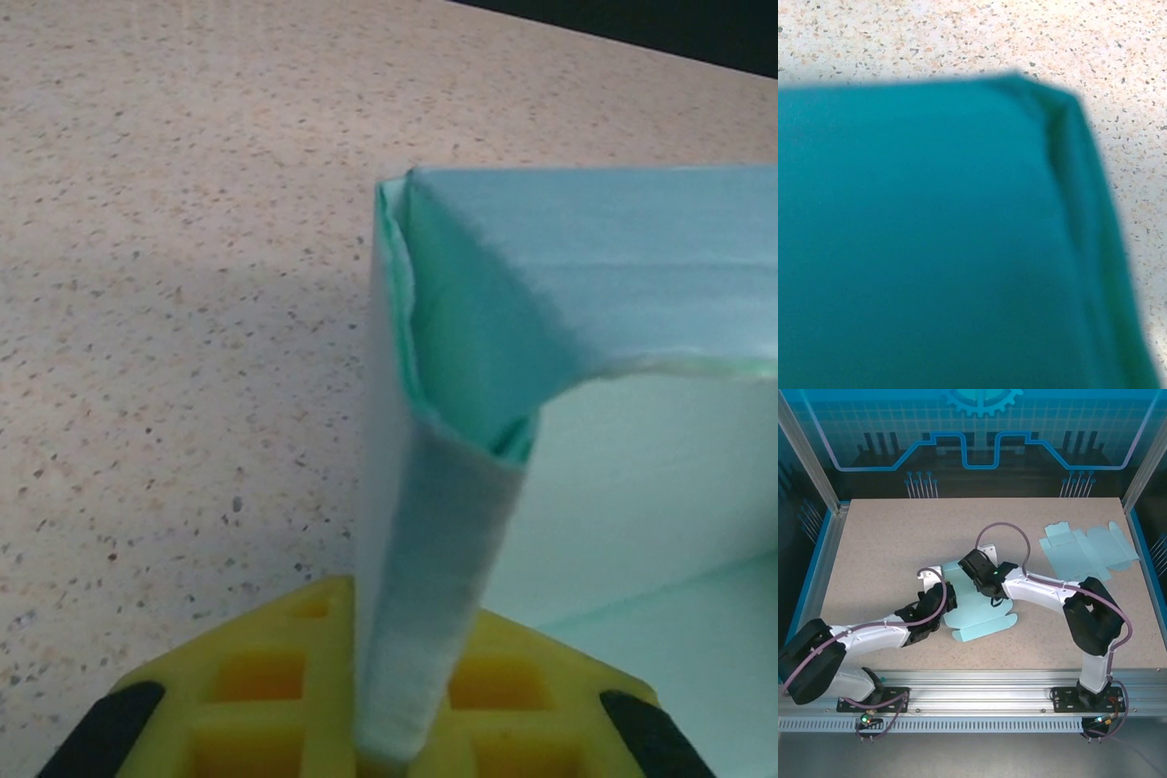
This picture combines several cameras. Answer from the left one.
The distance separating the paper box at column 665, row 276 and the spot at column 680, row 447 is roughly 118 mm.
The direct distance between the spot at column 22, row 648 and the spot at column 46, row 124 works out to 239 mm.
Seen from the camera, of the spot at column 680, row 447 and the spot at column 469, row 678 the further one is the spot at column 680, row 447.
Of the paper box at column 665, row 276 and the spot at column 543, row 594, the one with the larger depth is the spot at column 543, row 594.
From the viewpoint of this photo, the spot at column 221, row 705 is 61 mm away.
